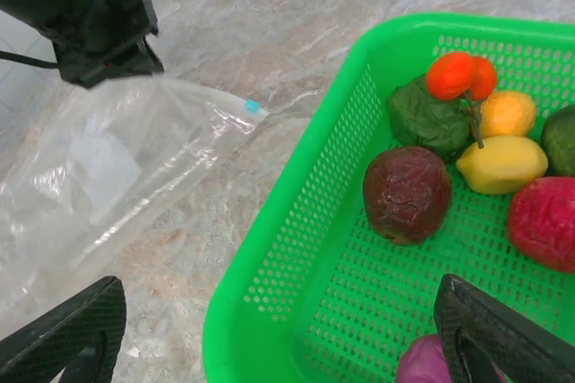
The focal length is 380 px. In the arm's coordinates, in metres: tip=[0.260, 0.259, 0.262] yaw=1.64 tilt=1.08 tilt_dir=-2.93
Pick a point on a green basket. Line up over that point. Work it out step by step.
Green basket: pixel (277, 255)
Spot straight below the gripper: (358, 377)
Offset right in the picture: about -0.048 m
Offset up in the picture: about 0.079 m
Picture right, in the arm's axes = (cos(yaw), sin(yaw)) = (cos(1.64), sin(1.64)) = (-0.069, 0.998)
Picture up, in the arm's axes = (-sin(yaw), cos(yaw)) = (-0.998, -0.069)
Move = offset right * picture right + offset up * picture up = -0.048 * (-0.069, 0.998) + 0.079 * (-0.998, -0.069) = (-0.076, -0.053) m
Target = tip + move = (0.260, 0.259) + (-0.076, -0.053) = (0.184, 0.206) m
Length of the move = sqrt((-0.076)^2 + (-0.053)^2) = 0.093 m
Lined up to begin with (within 0.02 m)? 0.093 >= 0.02, so no
